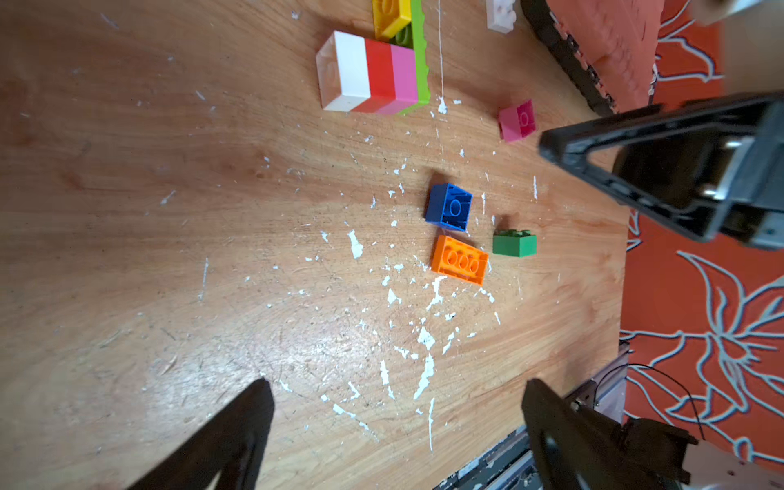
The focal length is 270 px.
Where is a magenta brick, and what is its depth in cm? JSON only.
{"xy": [518, 121], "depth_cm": 27.1}
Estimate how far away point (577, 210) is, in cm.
41.6
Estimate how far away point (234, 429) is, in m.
0.08
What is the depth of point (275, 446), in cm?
18.0
